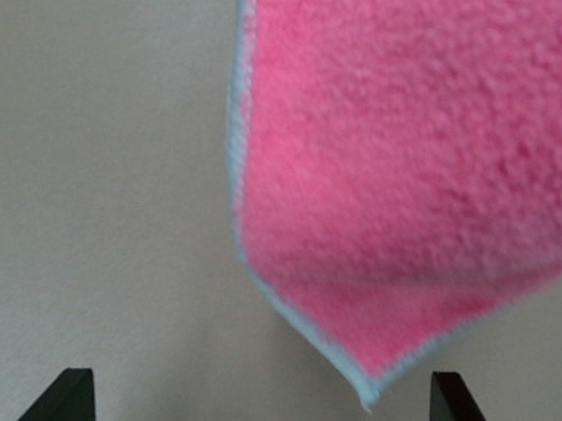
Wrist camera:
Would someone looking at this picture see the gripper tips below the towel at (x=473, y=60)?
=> Yes.
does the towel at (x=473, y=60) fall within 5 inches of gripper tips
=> Yes.
